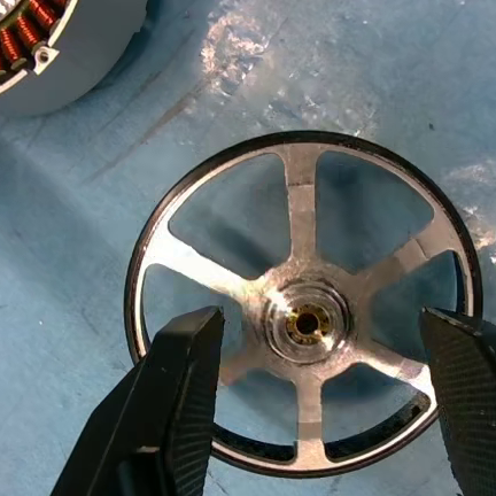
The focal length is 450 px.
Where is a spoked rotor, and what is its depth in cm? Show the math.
Location: (308, 322)
Edges: (196, 168), (420, 431)
Span in pixels = √((420 - 196)² + (431 - 168)²) = 345 px
Real span ≈ 9.0 cm
Distance = focal length × real span / span in pixels = 450 × 9.0 / 345 = 11.7 cm
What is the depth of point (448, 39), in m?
0.107
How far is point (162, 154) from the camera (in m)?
0.129
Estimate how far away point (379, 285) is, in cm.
11.1
